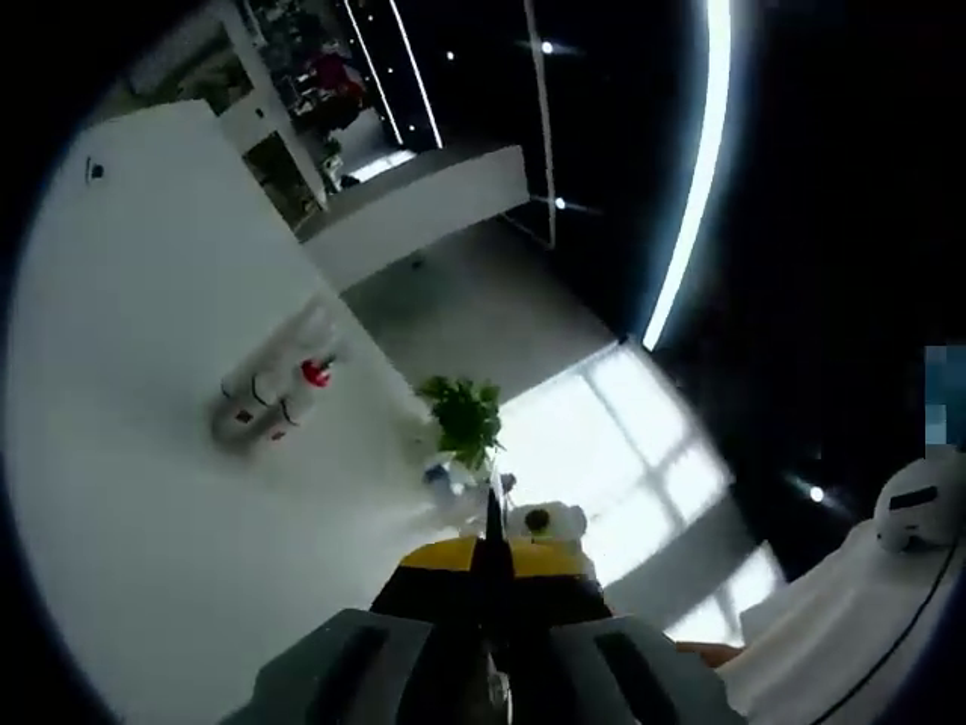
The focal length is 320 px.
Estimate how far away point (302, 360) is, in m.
0.285
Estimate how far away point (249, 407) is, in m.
0.245
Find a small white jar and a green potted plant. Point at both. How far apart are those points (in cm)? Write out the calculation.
Small white jar: at (547, 523), depth: about 26.9 cm
Green potted plant: at (464, 419), depth: about 114.8 cm
Difference in the image plane: about 16.1 cm
Depth difference = 114.8 - 26.9 = 87.9 cm
Total distance = sqrt(difference in the image plane^2 + depth difference^2) = sqrt(16.1^2 + 87.9^2) = 89.4 cm
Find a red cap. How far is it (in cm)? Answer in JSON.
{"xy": [316, 373], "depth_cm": 30.8}
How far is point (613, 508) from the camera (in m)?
2.188
